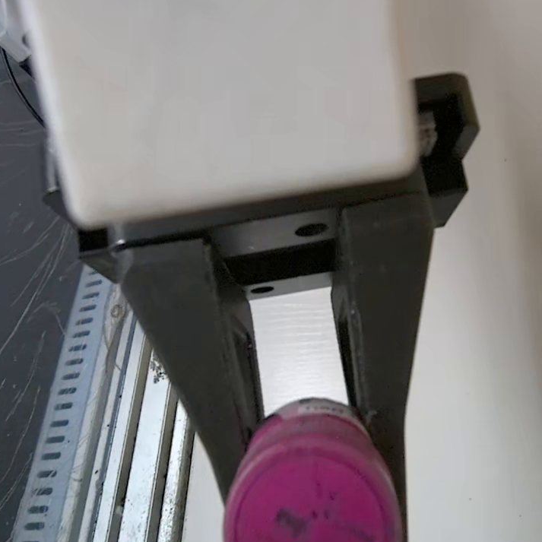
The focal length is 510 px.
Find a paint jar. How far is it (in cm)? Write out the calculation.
Position in the image: (311, 514)
Edge pixels: (224, 538), (393, 488)
Size in pixels = √((393 − 224)² + (538 − 488)²) = 176 px
Physical size ≈ 3.4 cm
Distance from the camera = focal length × physical size ÷ size in pixels = 510 × 3.4 ÷ 176 = 9.9 cm
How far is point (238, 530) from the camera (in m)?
0.097
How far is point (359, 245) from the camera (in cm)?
11.1
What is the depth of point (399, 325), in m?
0.115
